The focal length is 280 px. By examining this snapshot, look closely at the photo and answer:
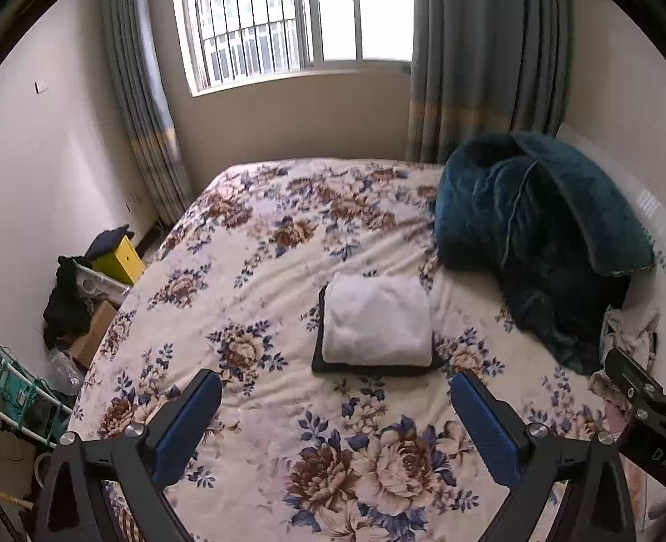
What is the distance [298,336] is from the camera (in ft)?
2.20

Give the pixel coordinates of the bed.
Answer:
(260, 262)

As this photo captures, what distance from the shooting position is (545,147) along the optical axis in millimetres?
719

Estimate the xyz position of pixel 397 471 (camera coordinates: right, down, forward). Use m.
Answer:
(0.125, 0.394, 0.422)

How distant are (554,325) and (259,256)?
37.17 inches

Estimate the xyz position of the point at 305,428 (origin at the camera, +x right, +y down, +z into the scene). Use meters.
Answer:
(-0.060, 0.327, 0.504)

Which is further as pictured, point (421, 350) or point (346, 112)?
point (346, 112)

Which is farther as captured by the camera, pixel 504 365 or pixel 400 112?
pixel 400 112

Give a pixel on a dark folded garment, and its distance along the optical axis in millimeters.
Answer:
(369, 369), 595 millimeters

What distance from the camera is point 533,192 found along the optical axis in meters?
0.69

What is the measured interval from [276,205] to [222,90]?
0.95m

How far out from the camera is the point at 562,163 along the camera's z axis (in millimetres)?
645

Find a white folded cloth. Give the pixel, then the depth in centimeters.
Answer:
(376, 319), 62.9 centimeters

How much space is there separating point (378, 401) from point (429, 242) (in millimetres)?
564

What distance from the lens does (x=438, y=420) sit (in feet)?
1.61

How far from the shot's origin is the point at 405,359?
577mm

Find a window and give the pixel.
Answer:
(288, 26)

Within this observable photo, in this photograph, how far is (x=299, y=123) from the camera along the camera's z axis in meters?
1.44

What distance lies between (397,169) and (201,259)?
980mm

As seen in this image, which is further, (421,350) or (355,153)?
(355,153)

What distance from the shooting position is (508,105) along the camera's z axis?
1.05 m
